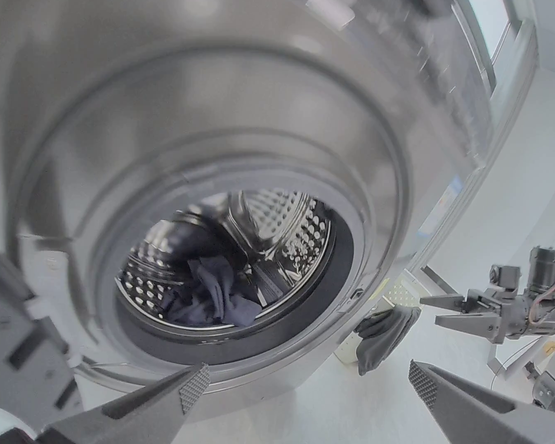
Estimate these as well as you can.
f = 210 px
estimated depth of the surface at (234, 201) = 18.3 in
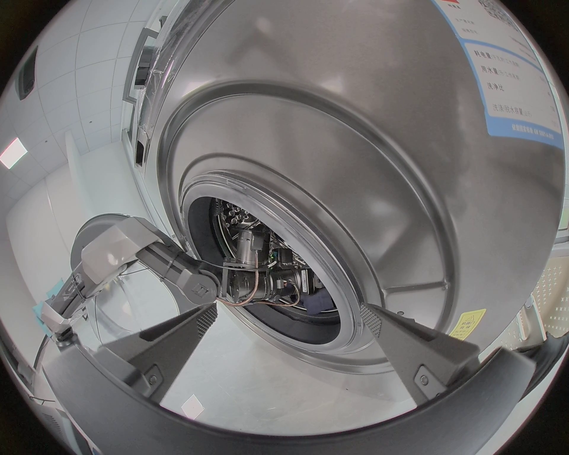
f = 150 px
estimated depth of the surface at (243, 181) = 4.4 in
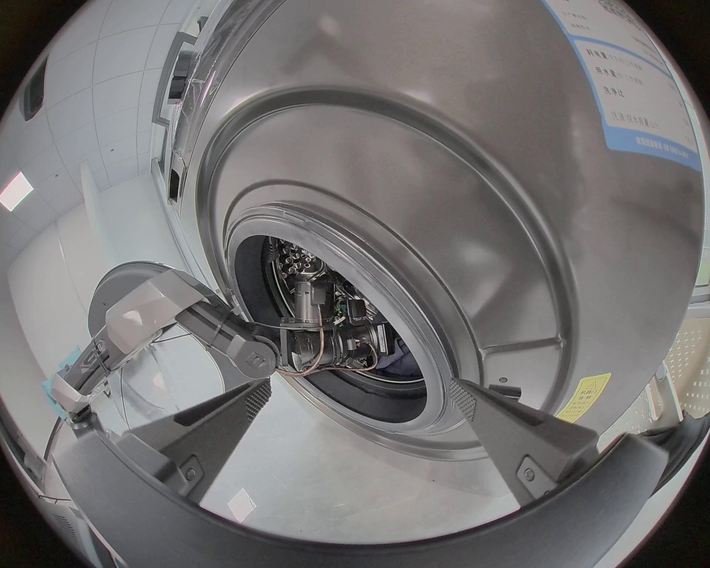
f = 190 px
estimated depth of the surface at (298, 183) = 4.1 in
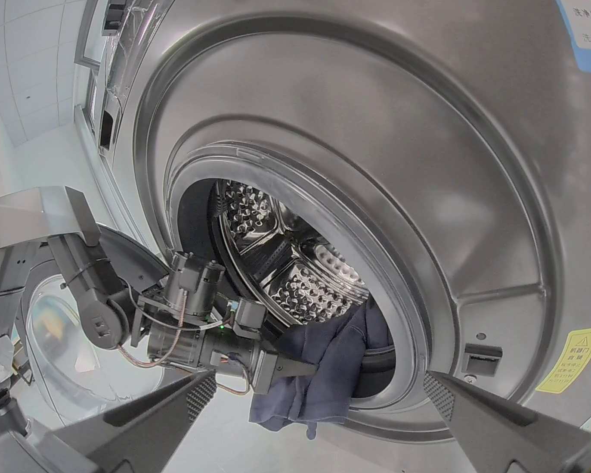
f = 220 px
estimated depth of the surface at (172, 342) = 7.7 in
